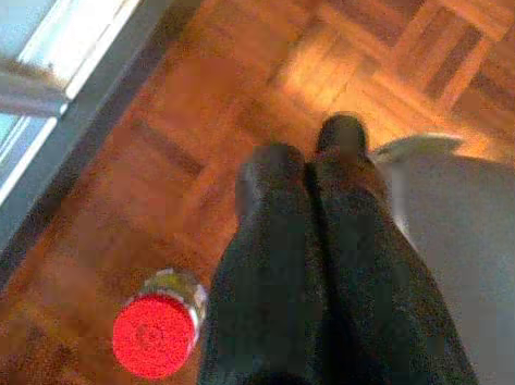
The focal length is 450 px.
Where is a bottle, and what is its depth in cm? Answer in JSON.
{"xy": [154, 330], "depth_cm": 48.8}
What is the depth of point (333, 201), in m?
0.071
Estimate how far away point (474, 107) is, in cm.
61.7
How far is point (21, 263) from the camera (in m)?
0.619
